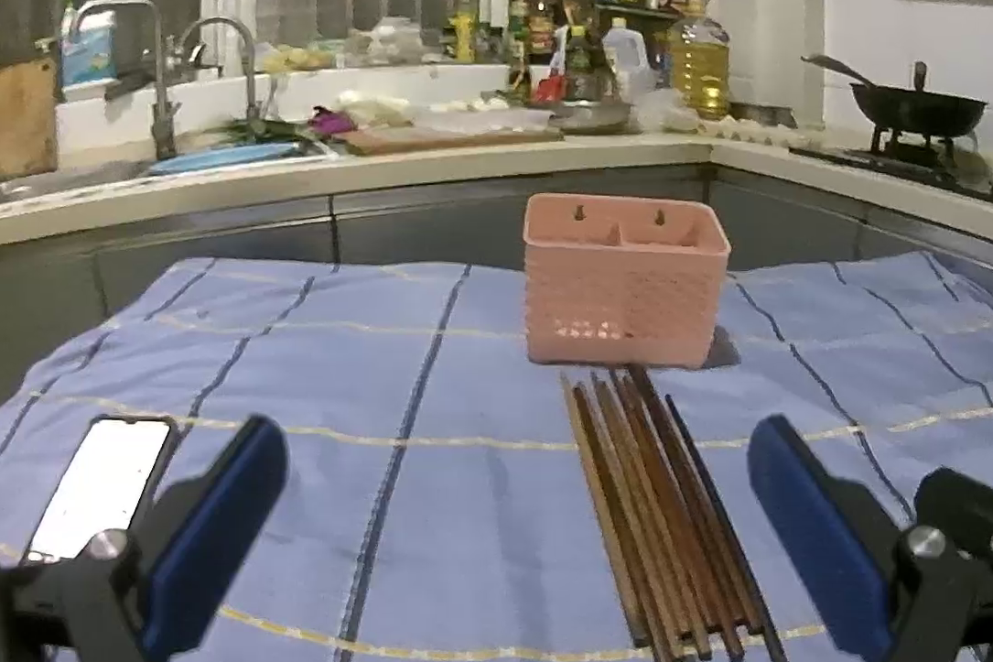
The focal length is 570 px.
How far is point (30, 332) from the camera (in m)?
0.62
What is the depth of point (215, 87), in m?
1.10
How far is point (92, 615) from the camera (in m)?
0.05
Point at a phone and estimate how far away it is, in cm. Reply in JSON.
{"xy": [104, 485], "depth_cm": 27.1}
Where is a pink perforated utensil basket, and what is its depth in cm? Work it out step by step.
Pixel: (621, 295)
Endpoints: (526, 277), (722, 285)
Size in pixels = √((722 − 526)² + (285 − 277)²) = 196 px
Real size ≈ 15.5 cm
Depth = focal length × real size / size in pixels = 570 × 15.5 / 196 = 45.1 cm
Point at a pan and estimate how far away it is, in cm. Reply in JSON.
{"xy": [918, 111], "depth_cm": 81.3}
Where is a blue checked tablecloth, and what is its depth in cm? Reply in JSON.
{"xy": [371, 427], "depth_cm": 37.0}
